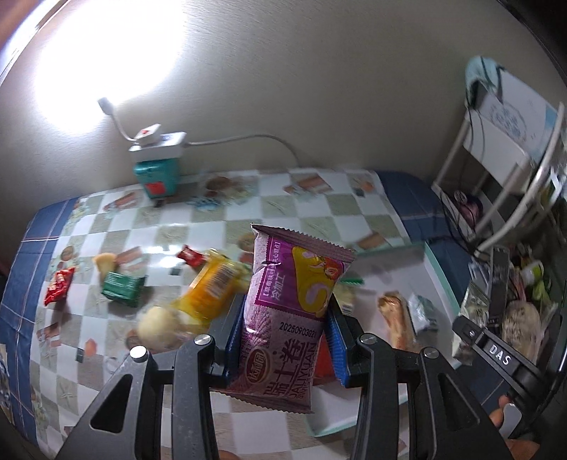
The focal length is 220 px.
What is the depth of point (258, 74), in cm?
30.7
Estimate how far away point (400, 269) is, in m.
0.340
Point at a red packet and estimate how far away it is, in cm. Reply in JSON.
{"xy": [194, 259], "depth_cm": 31.3}
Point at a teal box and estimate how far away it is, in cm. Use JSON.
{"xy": [158, 176], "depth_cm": 35.8}
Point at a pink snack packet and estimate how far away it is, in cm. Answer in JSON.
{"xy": [298, 269], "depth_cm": 10.2}
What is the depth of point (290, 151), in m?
0.457
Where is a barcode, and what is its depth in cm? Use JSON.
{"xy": [217, 286], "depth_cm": 26.5}
